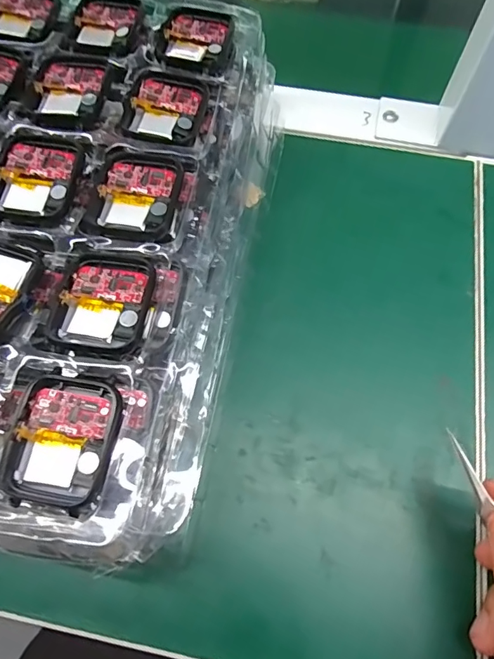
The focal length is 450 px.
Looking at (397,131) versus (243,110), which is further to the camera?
(397,131)

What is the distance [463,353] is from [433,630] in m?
0.13

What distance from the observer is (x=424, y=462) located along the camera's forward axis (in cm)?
22.1

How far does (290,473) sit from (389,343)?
0.09 m

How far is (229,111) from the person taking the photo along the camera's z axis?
0.24 metres

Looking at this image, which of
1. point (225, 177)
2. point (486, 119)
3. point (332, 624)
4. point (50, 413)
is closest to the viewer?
point (50, 413)

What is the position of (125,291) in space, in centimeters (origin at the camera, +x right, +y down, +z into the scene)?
(-5.0, -1.6, 18.8)

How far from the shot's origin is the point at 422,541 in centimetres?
20.8

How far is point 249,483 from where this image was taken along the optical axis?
0.22 meters

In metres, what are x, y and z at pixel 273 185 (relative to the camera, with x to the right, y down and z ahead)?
(0.017, -0.091, 0.287)

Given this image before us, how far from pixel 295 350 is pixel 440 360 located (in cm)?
7.6

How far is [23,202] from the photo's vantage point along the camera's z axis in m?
0.21

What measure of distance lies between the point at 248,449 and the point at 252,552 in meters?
0.05

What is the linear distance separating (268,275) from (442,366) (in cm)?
10.5

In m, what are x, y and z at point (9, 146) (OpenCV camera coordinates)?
(-0.111, -0.086, 0.213)

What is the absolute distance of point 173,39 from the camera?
0.824ft

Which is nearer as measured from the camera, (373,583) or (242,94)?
(373,583)

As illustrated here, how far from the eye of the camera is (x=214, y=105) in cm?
23.3

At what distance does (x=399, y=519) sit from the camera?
21.3cm

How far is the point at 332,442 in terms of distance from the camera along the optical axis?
226mm

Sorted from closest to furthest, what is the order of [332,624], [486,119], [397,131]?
1. [332,624]
2. [486,119]
3. [397,131]

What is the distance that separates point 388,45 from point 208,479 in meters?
0.67
